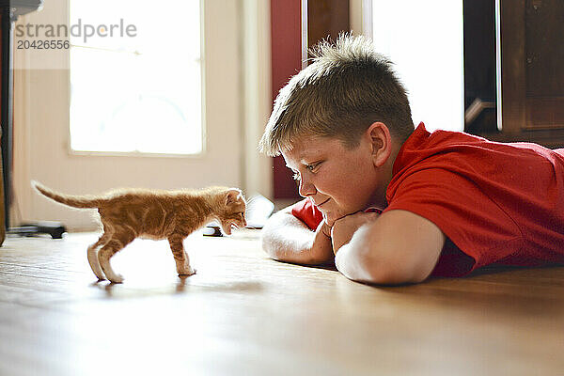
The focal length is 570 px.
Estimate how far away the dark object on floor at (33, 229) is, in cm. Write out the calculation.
Opposite edges: (9, 228), (66, 232)
True size: about 23.6 cm
Size in the image = sqrt((66 - 9)^2 + (232 - 228)^2) = 57 px
Depth = focal length * true size / size in the image = 570 * 23.6 / 57 = 236.0 cm
